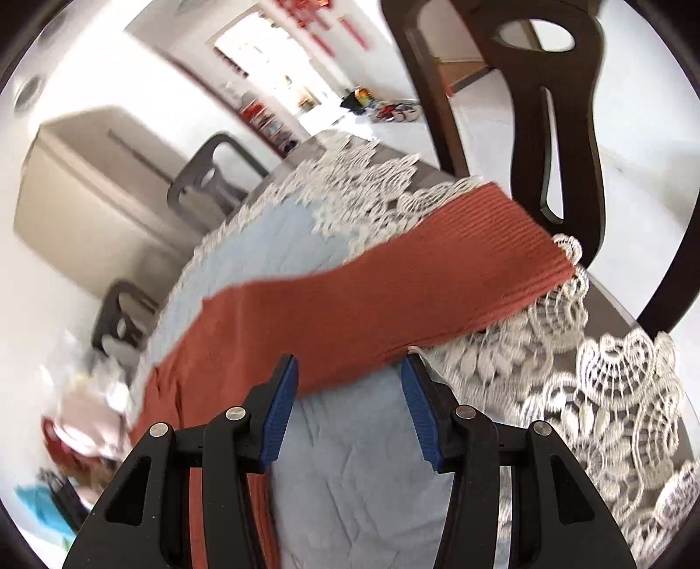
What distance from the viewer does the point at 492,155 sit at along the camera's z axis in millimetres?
1150

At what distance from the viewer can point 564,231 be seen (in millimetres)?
208

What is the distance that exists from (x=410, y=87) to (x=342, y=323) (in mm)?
2426

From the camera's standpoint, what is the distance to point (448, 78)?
1.60 metres

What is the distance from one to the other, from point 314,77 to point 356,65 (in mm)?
1078

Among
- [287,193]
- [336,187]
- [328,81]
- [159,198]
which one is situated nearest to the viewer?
[336,187]

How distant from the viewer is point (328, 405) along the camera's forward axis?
0.14 metres

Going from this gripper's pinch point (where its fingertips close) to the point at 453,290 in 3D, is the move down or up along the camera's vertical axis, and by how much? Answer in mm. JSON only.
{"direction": "up", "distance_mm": 39}

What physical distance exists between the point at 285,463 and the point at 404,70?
242.0 cm

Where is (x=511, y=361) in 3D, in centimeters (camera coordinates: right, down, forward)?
(6.9, 2.8, 9.7)

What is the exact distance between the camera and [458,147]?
31.8cm

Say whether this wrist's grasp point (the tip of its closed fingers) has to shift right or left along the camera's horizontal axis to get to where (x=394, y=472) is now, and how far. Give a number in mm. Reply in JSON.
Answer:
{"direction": "right", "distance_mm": 20}

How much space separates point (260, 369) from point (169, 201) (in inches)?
44.16

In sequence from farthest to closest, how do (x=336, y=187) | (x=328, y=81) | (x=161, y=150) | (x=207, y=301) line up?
(x=328, y=81)
(x=161, y=150)
(x=207, y=301)
(x=336, y=187)

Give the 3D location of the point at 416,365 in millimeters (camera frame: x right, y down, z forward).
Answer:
(27, 27, 102)

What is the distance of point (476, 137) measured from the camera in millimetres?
1290

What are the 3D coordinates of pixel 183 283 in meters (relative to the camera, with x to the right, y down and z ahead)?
(-0.341, -0.025, 0.492)

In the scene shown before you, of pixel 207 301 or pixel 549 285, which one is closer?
pixel 549 285

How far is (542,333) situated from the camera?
0.09 m

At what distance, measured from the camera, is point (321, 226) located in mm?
238

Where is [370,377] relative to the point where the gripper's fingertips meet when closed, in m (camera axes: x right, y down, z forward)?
(0.011, 0.006, 0.006)

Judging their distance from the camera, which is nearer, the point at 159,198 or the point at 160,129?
the point at 159,198

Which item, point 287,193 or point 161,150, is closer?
point 287,193

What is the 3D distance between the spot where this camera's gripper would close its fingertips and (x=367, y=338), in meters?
0.02

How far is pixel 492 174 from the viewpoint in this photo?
1099 mm

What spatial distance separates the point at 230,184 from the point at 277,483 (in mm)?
1118

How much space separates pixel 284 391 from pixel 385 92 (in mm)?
2919
